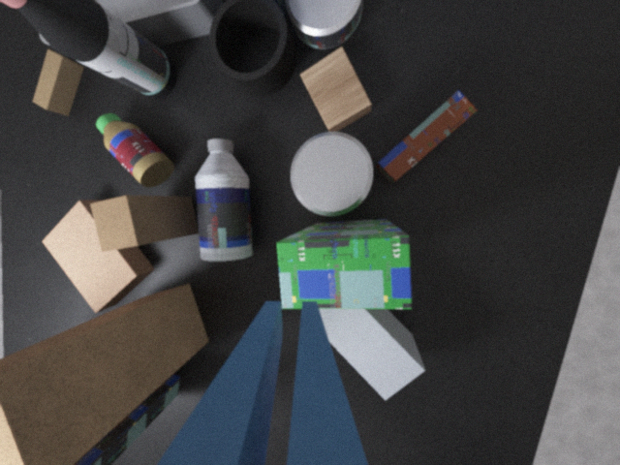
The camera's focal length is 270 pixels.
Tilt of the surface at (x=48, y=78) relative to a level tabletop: 0°
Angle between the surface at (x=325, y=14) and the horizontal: 0°
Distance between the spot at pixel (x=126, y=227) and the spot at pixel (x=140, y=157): 4.3 in
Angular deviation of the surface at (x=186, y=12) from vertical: 1°
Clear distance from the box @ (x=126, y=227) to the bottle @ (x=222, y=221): 1.1 in
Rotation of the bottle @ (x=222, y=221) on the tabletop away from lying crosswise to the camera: 89°
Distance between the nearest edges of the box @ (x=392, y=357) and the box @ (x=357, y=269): 0.3 in
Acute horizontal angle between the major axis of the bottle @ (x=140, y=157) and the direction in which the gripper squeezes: 45°
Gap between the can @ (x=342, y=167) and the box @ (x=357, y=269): 0.5 in
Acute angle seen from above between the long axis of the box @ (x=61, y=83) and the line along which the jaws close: 61°
